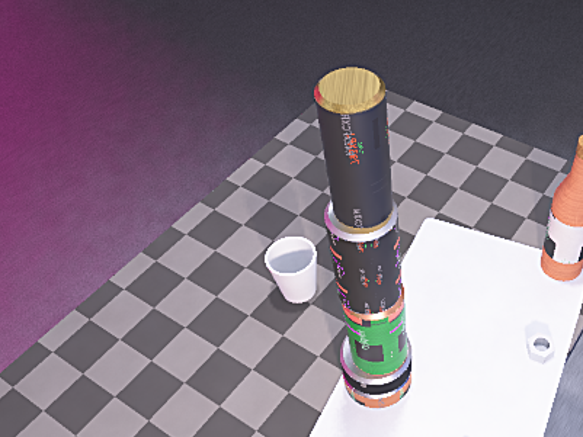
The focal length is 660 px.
the can located at (355,145)–the point at (70,283) distance (cm): 187.5
depth separation the nut located at (543,341) to the point at (5,208) (cm): 169.0
Euclidean the nut located at (543,341)–the bottle located at (573,214) (cm): 17.0
the can located at (355,145) or the bottle located at (573,214) in front: can
camera-to-point at (276,188) distance (cm): 107.7
the point at (276,188) ↔ the point at (287,262) distance (cm): 18.9
the point at (70,283) depth (from camera) (cm): 220.8
distance between the point at (5,208) and the point at (361,385) (cm): 203.8
